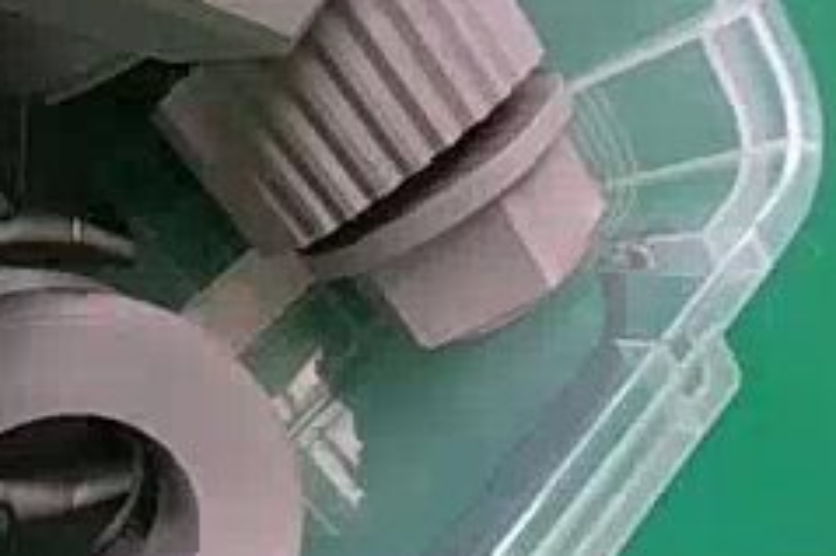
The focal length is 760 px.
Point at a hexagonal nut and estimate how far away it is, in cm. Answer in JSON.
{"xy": [470, 281], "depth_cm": 22.0}
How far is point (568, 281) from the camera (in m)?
0.232
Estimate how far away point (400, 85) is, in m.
0.178
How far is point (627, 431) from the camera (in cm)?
17.7
